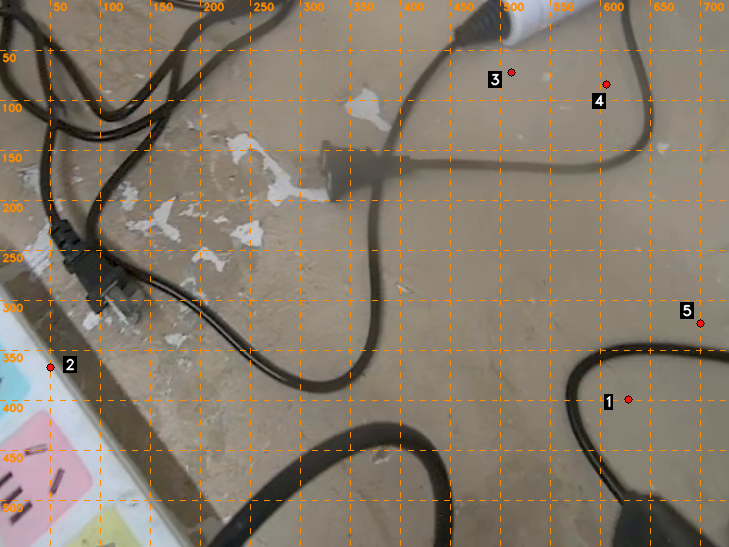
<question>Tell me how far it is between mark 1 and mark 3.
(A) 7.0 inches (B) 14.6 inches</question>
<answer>(A) 7.0 inches</answer>
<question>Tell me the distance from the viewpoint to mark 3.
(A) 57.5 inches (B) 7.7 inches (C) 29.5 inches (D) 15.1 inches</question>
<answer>(D) 15.1 inches</answer>
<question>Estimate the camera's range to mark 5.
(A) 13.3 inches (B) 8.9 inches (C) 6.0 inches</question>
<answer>(A) 13.3 inches</answer>
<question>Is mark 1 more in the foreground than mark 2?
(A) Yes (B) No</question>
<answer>(B) No</answer>
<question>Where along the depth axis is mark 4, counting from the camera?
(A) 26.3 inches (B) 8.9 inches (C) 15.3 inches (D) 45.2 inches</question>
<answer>(C) 15.3 inches</answer>
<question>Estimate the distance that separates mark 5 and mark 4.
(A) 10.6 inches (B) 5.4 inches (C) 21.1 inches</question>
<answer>(B) 5.4 inches</answer>
